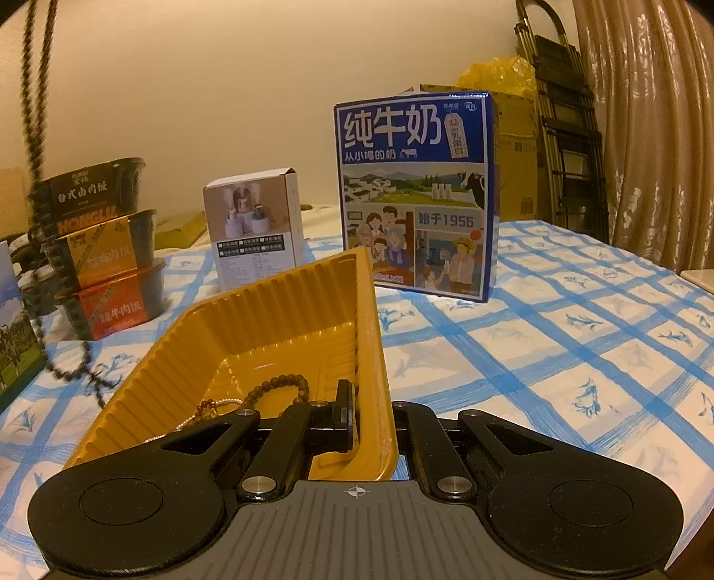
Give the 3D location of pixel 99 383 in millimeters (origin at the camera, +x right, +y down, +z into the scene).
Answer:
(-307, 88, 304)

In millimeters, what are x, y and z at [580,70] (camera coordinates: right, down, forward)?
(1220, -1298, 1146)

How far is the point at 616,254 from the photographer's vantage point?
0.617m

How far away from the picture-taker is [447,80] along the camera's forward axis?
1.169m

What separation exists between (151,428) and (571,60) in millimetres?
2145

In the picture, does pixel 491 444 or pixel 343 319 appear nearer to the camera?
pixel 491 444

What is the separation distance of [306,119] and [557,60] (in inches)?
52.79

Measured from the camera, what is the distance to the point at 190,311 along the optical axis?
11.83 inches

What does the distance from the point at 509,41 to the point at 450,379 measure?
176.4 centimetres

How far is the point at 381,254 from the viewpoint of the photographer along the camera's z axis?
48.7 cm

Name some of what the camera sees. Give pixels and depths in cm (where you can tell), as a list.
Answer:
- blue-checked desk [557,357]: 29.9 cm
- brown bead bracelet [279,388]
- small white box [254,227]: 47.8 cm
- yellow tray [267,312]: 31.1 cm
- blue milk carton [414,191]: 42.4 cm
- thin pale chain [229,401]

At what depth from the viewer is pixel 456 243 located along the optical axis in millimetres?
424

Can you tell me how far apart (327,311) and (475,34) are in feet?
5.299

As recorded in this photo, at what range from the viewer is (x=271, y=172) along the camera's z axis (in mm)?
481

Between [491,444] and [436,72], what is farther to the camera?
[436,72]

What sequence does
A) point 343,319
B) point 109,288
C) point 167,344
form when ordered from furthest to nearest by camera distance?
point 109,288 > point 343,319 > point 167,344

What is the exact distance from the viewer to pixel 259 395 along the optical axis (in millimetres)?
250

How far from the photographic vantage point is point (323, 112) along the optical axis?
113.8cm
